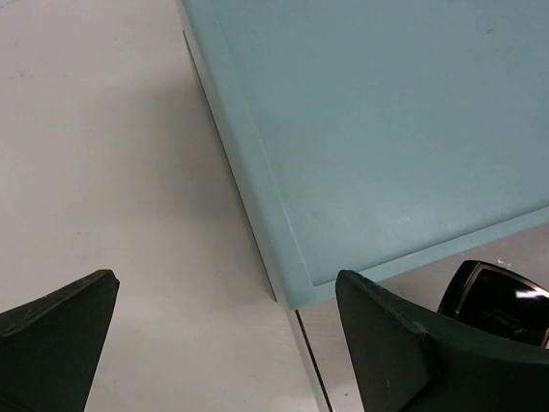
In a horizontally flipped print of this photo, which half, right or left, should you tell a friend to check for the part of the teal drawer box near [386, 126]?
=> left
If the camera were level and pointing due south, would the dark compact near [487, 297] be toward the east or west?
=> west
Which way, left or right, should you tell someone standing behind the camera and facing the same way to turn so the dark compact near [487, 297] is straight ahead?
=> right
